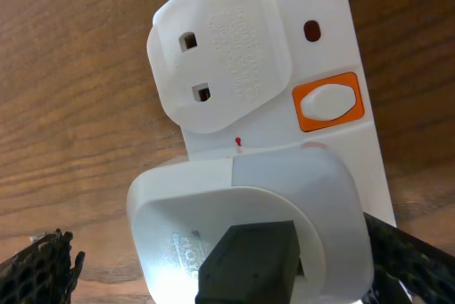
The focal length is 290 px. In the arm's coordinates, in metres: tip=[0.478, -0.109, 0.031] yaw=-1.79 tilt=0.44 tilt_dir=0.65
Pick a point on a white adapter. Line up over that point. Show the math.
White adapter: pixel (252, 50)
Going straight down, the gripper lands at: (197, 248)
Error right in the image ≈ 0.014 m
Error up in the image ≈ 0.063 m
Image right, in the arm's axes = (cos(yaw), sin(yaw)) = (cos(-1.79), sin(-1.79)) = (-0.217, -0.976)
Image up, in the arm's axes = (-sin(yaw), cos(yaw)) = (0.976, -0.217)
Move = error right · image right + error up · image up = 0.014 · (-0.217, -0.976) + 0.063 · (0.976, -0.217) = (0.058, -0.027) m
Goal = tip + move = (0.478, -0.109) + (0.058, -0.027) = (0.536, -0.136) m
Distance to move = √(0.058² + (-0.027)²) = 0.064 m
Already lined up (within 0.02 m)? 0.064 ≥ 0.02, so no
